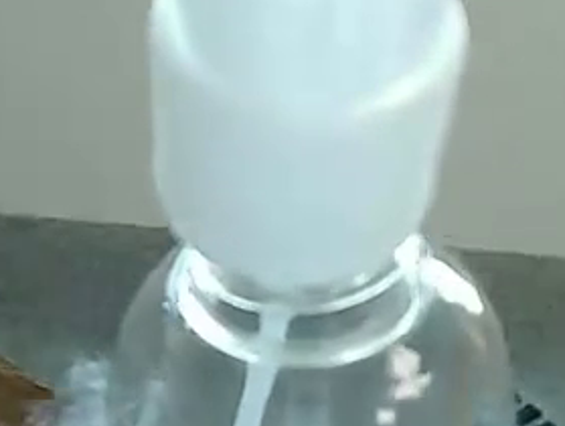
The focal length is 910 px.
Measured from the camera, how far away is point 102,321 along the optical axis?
39.2cm

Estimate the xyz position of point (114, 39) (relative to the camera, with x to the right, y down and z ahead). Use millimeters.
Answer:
(-77, -79, 420)

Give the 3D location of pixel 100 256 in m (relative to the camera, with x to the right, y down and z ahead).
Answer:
(-0.088, 0.021, 0.437)

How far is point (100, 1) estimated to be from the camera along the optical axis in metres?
0.41

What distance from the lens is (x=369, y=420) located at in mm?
102

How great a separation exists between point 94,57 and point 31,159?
60mm

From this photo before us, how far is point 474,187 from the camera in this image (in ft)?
1.65

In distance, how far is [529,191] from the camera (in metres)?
0.51

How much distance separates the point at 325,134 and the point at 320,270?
0.02 meters

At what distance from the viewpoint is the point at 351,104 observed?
0.08m

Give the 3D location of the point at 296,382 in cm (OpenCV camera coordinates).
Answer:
(0.2, 1.9, 10.0)

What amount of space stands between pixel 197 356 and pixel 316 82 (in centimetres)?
4.1

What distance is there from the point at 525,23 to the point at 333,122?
0.41 m

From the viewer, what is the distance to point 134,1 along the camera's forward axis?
0.41 m

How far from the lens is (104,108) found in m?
0.44

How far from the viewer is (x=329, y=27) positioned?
71 mm
